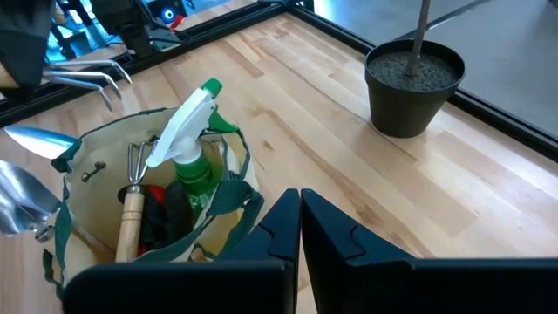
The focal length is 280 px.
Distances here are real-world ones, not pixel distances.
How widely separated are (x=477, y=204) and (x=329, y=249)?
0.345 m

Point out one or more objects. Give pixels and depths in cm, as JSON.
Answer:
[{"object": "dark plant pot", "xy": [414, 87], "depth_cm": 35.3}, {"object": "bag", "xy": [97, 166], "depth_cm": 28.2}, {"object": "small fork", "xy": [133, 209], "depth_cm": 25.5}, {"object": "green spray bottle", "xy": [187, 144], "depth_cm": 25.2}, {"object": "silver trowel blade", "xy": [22, 205], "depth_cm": 22.8}]

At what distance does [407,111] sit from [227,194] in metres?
0.262

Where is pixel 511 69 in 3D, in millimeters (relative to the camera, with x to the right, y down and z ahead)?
(1476, -543, 1772)

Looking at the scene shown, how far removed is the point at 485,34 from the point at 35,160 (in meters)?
2.639

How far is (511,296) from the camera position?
0.118 feet

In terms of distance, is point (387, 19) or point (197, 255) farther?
point (387, 19)

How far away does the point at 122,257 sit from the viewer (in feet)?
0.793

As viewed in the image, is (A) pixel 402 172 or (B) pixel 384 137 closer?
(A) pixel 402 172

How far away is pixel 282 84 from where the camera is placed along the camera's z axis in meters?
0.530

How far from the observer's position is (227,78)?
56.5cm

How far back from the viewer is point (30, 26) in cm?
18.3

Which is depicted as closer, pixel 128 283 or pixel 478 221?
pixel 128 283

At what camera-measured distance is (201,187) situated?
28.0 cm

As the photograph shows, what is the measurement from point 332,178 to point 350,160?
40 millimetres

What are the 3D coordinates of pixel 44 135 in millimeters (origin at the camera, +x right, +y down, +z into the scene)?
(-226, -19, 273)

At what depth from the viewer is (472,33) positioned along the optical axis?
6.776 ft

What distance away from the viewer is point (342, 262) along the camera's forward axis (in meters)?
0.062
